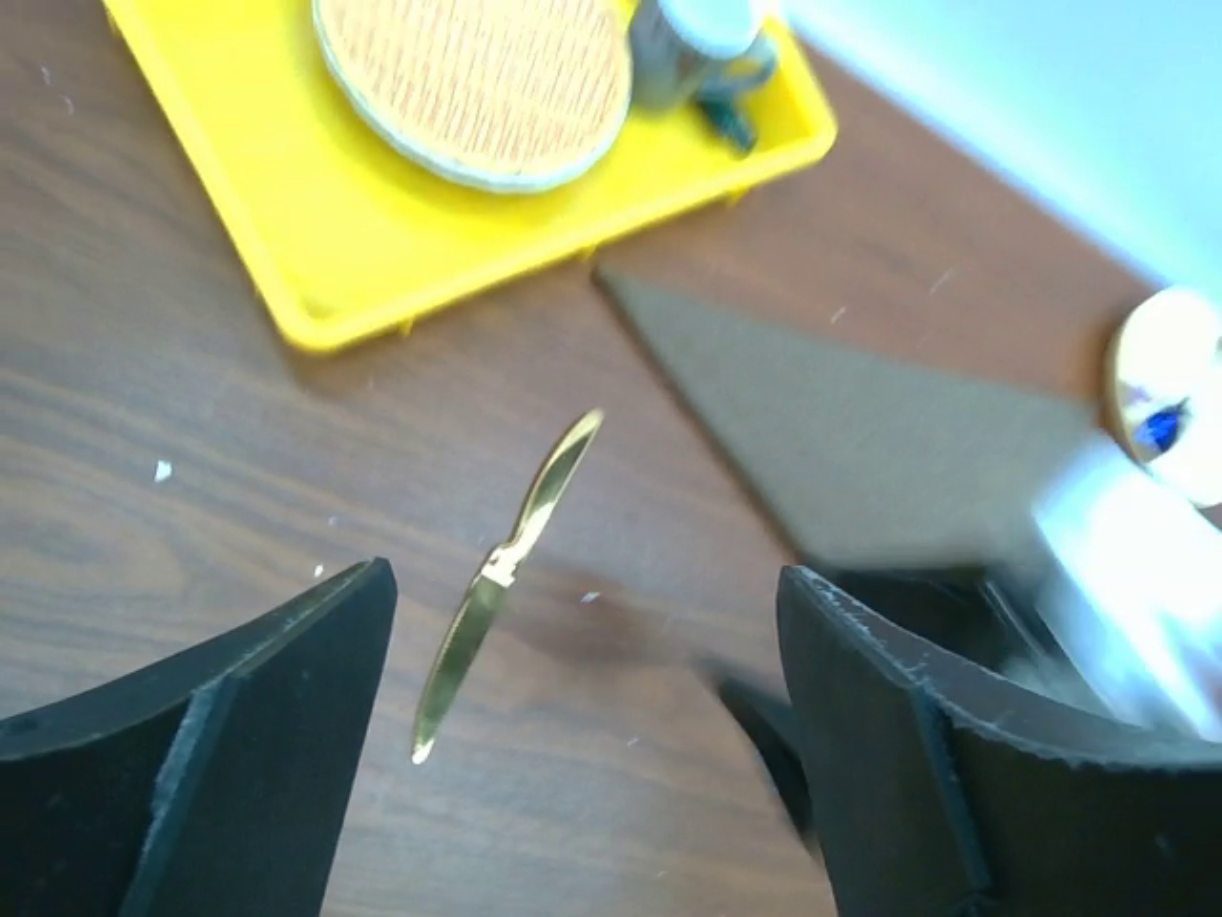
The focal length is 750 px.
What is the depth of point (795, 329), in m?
0.530
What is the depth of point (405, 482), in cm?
40.5
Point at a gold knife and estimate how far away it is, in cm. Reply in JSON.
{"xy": [485, 593], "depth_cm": 41.3}
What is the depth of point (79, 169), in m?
0.361
